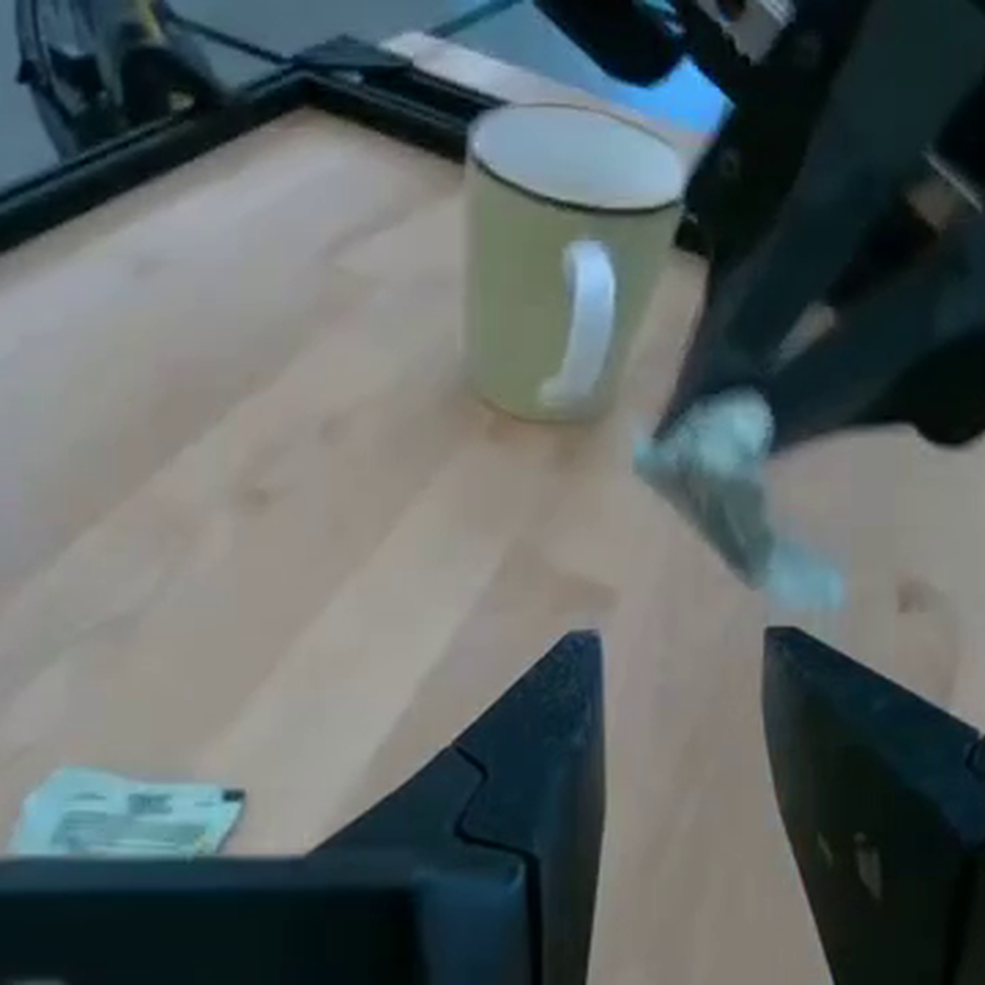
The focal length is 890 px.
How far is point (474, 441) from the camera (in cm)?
40.9
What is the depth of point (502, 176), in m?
0.341
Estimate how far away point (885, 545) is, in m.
0.414
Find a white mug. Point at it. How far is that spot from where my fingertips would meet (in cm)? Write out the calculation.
Where the fingertips would meet: pixel (677, 657), depth ≈ 11.0 cm
White mug: pixel (573, 173), depth ≈ 35.1 cm
Forward = object depth - fingertip depth = 35.1 - 11.0 = 24.1 cm
Right of the fingertips ≈ -1.9 cm
Down from the fingertips ≈ -14.9 cm
Straight-line distance = √(forward² + right² + down²) = √(24.1² + (-1.9)² + (-14.9)²) = 28.4 cm
